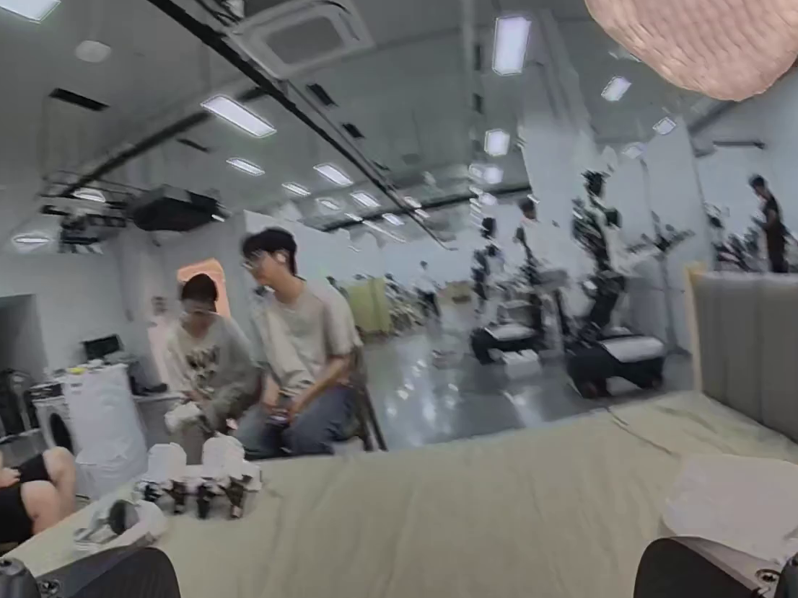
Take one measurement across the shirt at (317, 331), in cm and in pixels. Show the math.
Real size ≈ 41.7 cm
Edge pixels: (263, 351), (353, 319)
Apparent size = √((353 - 263)² + (351 - 319)²) = 96 px
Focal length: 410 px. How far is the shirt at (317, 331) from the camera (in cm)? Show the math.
Depth = focal length × real size / apparent size = 410 × 41.7 / 96 = 178.1 cm
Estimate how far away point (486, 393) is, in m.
3.35
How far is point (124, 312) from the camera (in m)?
6.88
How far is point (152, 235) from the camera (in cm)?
692.3
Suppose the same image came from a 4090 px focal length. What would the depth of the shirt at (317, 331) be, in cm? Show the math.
Depth = focal length × real size / apparent size = 4090 × 41.7 / 96 = 1776.6 cm
